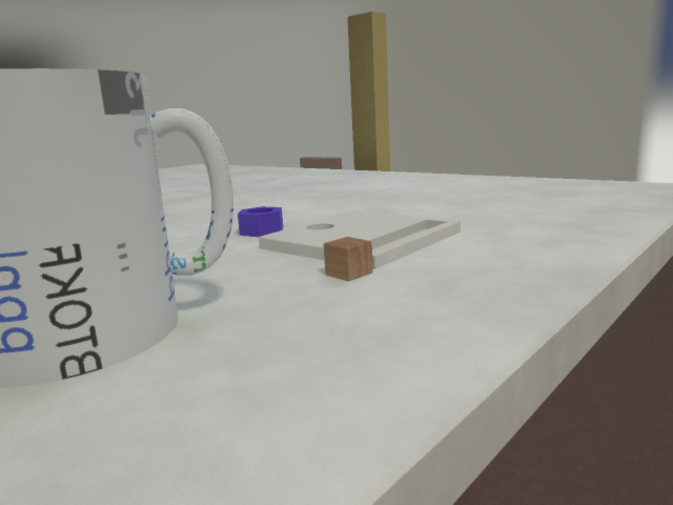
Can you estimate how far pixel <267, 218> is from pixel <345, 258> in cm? 13.3
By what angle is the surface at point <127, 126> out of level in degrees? 90
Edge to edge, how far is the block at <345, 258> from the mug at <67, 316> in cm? 6.4
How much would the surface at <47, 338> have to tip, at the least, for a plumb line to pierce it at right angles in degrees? 90
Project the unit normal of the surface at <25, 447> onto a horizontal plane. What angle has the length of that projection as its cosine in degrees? 90
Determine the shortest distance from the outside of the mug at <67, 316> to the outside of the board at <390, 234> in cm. 9.0
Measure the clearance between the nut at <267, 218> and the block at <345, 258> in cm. 11.2
